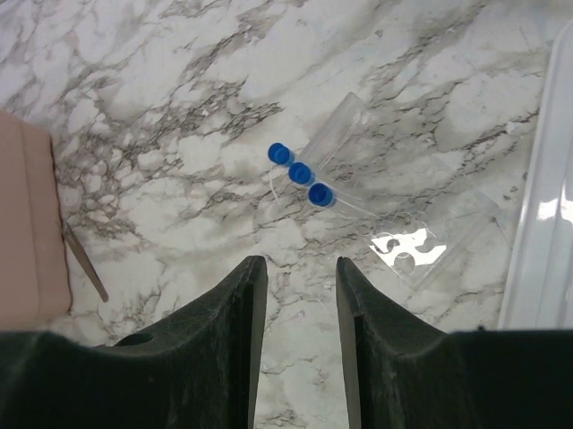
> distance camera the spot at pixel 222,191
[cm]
37.6 cm
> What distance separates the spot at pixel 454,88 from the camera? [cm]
28.2 cm
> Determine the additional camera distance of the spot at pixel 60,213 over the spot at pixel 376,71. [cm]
18.0 cm
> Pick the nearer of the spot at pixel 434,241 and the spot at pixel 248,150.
the spot at pixel 434,241
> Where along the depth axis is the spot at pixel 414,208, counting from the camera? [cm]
28.4 cm
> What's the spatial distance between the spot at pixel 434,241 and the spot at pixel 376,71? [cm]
14.8 cm
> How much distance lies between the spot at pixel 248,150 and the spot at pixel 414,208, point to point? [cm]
16.5 cm
